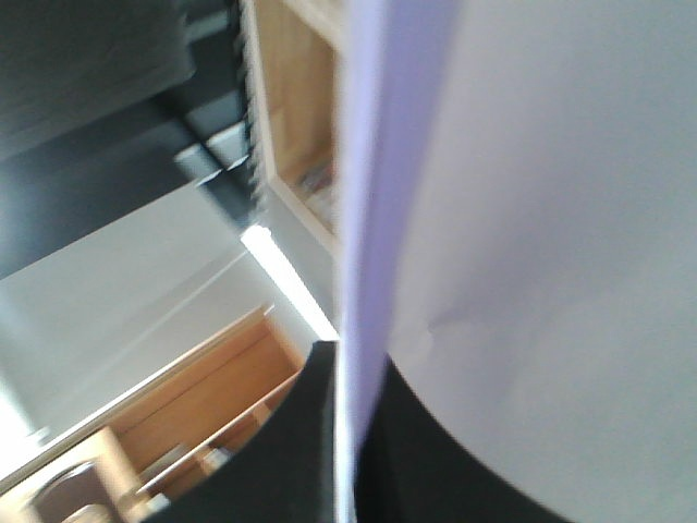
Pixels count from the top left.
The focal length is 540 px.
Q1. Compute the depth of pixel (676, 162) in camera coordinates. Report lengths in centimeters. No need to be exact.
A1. 30

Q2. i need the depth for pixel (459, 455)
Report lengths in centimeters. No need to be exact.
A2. 8

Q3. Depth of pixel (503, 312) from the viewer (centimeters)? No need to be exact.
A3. 48

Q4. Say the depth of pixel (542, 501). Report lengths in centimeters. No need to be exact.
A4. 52

